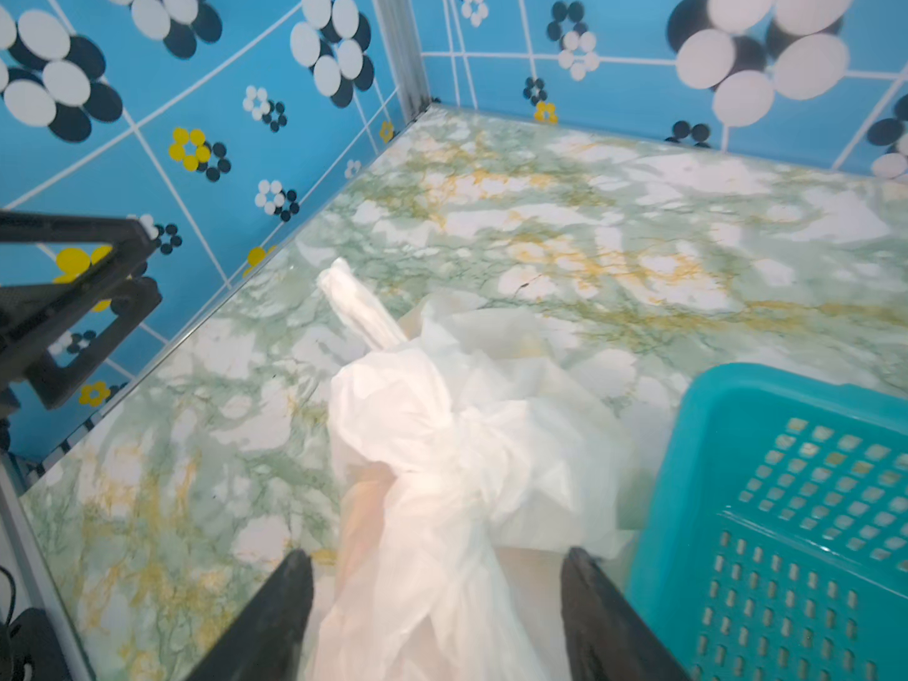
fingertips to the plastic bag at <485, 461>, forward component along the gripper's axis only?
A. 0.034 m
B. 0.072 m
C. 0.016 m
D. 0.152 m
B
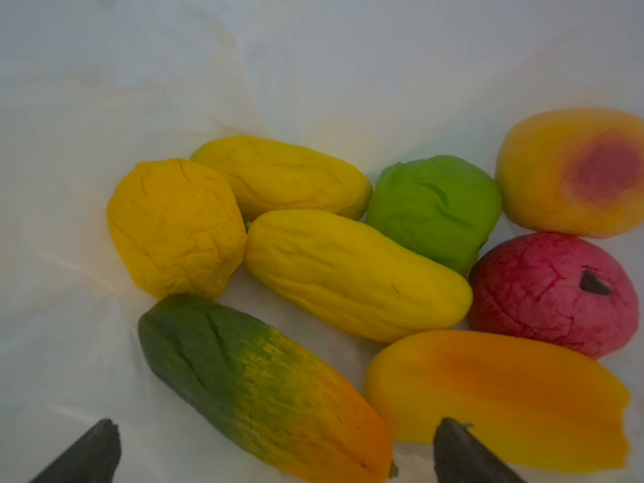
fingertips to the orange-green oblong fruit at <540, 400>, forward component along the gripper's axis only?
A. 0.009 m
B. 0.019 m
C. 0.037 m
C
